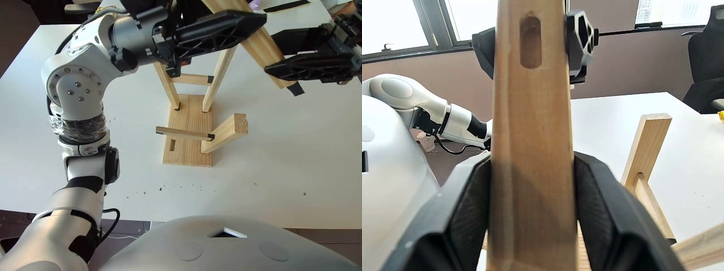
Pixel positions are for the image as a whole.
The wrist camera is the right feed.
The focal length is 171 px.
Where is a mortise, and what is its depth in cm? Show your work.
Location: (529, 49)
Endpoints: (520, 41), (541, 41)
Size in pixels = 541 - 520 = 21 px
Physical size: about 1.2 cm
Depth = focal length * physical size / size in pixels = 171 * 1.2 / 21 = 9.8 cm
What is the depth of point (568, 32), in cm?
9.9
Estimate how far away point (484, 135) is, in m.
0.404
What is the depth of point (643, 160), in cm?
25.6
